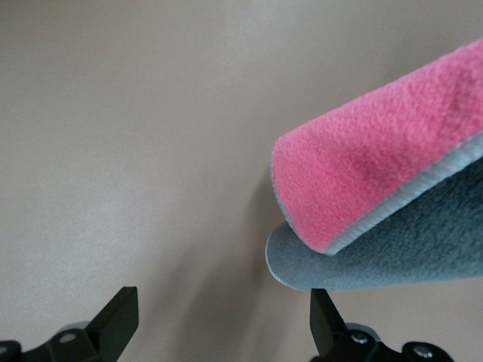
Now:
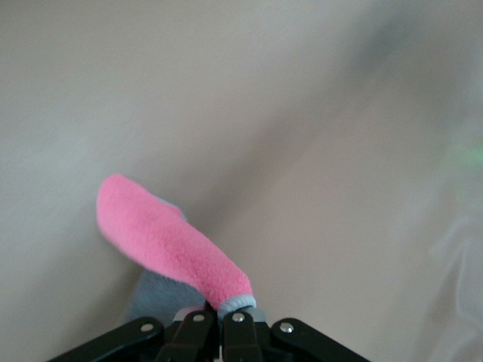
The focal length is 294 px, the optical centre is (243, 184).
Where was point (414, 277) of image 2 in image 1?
out of view
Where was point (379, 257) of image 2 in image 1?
out of view
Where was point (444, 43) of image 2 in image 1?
[437, 23]
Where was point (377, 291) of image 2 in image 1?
out of view
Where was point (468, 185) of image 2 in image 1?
out of view
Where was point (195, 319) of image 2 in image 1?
on the gripper
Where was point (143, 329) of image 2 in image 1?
on the gripper
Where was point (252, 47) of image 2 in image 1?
[150, 142]
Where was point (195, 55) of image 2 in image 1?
[62, 190]
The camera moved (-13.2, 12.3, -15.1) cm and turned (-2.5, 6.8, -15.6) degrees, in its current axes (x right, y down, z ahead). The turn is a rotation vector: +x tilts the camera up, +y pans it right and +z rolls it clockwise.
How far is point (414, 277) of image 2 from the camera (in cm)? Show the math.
Same point in image 1: out of view, so can't triangulate
Depth by eye ≈ 58.1 cm
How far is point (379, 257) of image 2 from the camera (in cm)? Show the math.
Same point in image 1: out of view, so can't triangulate
Depth by eye ≈ 54.0 cm
